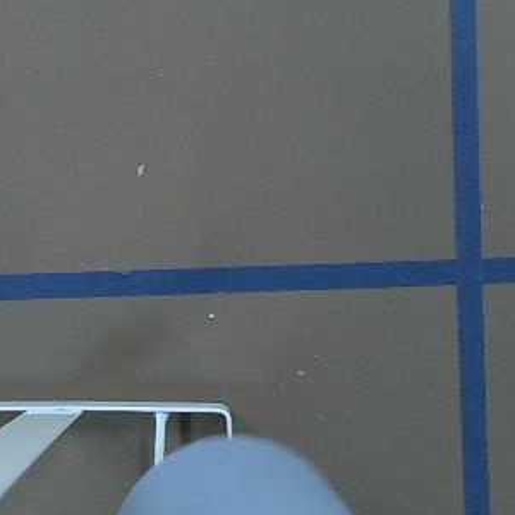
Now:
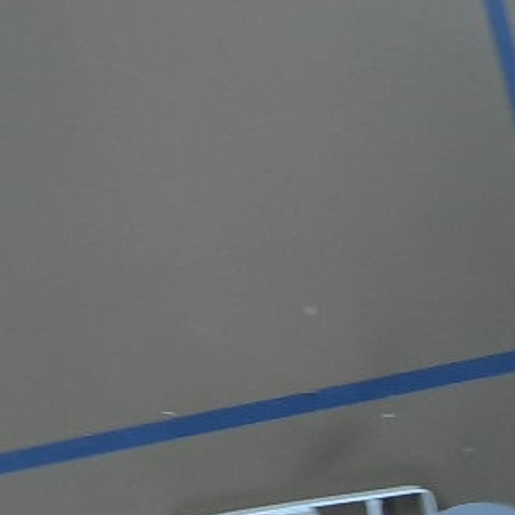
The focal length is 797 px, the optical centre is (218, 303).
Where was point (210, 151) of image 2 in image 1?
out of view
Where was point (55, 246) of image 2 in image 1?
out of view
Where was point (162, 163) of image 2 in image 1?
out of view
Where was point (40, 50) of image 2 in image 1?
out of view
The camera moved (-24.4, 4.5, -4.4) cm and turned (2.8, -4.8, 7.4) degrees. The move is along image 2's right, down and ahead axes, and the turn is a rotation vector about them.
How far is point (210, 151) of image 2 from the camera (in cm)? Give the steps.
Same point in image 1: out of view, so can't triangulate
Depth by eye ≈ 38.0 cm
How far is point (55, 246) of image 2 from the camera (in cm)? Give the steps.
Same point in image 1: out of view, so can't triangulate
Depth by eye ≈ 38.5 cm
